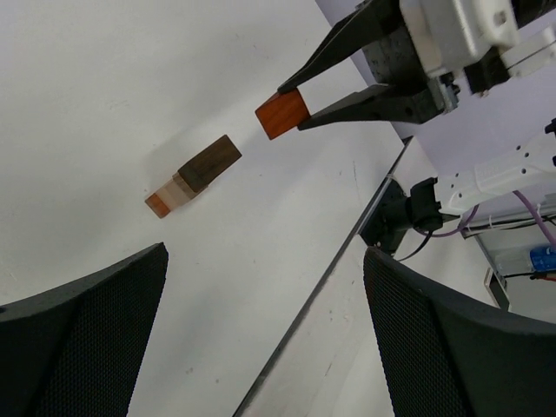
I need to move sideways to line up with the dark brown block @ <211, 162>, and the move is six centimetres left.
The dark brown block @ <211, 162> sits thirty-five centimetres from the camera.
